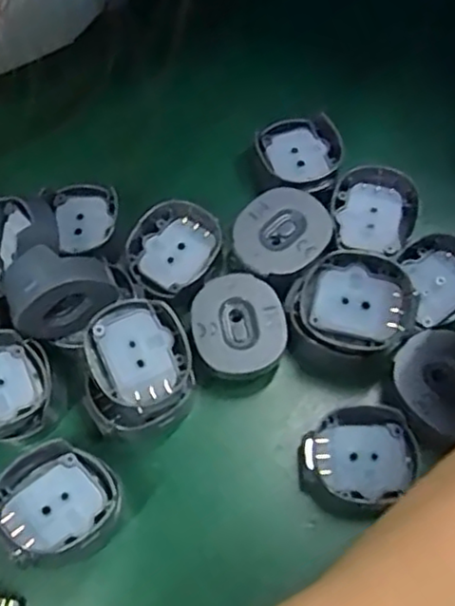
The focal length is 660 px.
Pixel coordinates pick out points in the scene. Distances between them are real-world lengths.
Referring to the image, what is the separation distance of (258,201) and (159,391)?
0.063m

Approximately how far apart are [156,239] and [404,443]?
8.9cm

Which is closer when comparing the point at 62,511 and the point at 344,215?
the point at 62,511

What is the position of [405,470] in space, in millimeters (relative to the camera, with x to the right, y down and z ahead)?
(44, 42, 166)

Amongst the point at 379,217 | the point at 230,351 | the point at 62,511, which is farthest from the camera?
the point at 379,217

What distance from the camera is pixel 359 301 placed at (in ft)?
0.566

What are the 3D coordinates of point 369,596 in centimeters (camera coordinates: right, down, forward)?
(1.7, 3.4, 7.7)

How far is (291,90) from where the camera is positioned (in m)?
0.225

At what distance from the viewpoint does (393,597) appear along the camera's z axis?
0.075 meters

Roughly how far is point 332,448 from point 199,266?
0.206ft

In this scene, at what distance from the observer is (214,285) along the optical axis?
0.589ft

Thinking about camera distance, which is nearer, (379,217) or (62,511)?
(62,511)

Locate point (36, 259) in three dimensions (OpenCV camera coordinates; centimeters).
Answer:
(-4.8, -1.1, 16.7)

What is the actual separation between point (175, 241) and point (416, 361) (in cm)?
7.5

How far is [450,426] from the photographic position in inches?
6.43

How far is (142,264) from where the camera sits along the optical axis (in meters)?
0.191

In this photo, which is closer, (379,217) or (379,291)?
(379,291)

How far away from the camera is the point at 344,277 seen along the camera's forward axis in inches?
6.81

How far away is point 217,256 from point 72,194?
0.165 ft

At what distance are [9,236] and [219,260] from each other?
2.37 inches

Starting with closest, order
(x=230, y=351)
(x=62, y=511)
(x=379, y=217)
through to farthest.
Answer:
(x=62, y=511)
(x=230, y=351)
(x=379, y=217)

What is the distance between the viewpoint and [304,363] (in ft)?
0.605

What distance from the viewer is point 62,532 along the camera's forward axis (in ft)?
0.487
